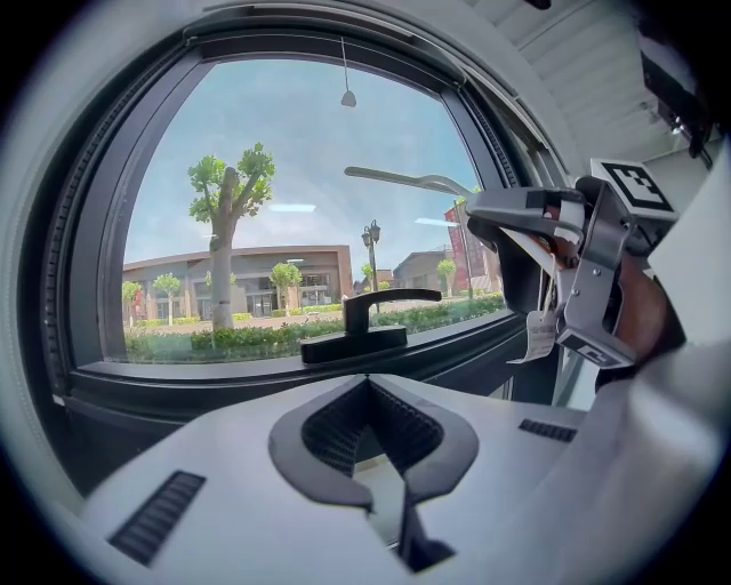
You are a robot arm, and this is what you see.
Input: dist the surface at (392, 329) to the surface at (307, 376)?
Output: 101 millimetres
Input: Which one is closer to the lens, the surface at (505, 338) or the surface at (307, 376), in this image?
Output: the surface at (307, 376)
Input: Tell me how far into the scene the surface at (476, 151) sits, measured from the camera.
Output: 343 millimetres
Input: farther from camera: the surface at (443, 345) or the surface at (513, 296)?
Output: the surface at (443, 345)
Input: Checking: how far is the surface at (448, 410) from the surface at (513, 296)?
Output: 139 millimetres
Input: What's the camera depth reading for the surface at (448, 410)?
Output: 61 millimetres
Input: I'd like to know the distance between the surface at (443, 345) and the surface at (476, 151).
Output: 515 millimetres
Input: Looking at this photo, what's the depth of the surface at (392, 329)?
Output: 191 millimetres
